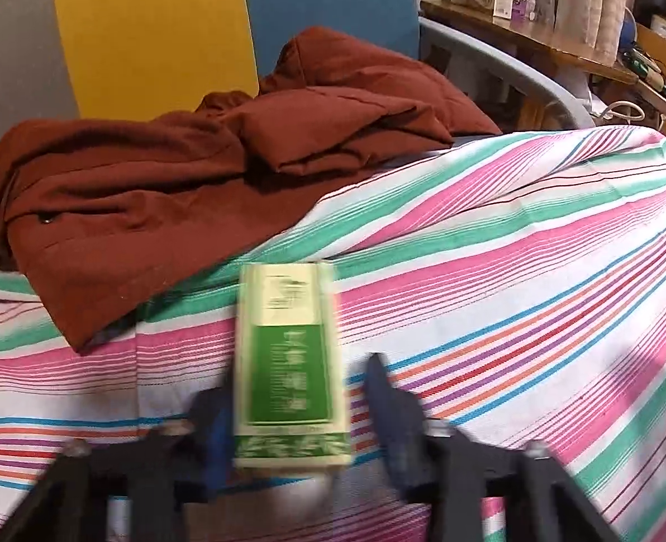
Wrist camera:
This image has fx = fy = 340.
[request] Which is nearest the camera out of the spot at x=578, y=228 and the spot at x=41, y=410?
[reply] spot at x=41, y=410
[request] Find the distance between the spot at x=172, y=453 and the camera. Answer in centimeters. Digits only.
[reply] 6.5
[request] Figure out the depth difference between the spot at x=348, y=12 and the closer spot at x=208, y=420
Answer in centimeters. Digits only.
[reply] 47.3
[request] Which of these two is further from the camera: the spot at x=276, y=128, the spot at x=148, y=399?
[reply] spot at x=276, y=128
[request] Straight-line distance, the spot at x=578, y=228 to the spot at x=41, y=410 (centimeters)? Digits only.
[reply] 30.7
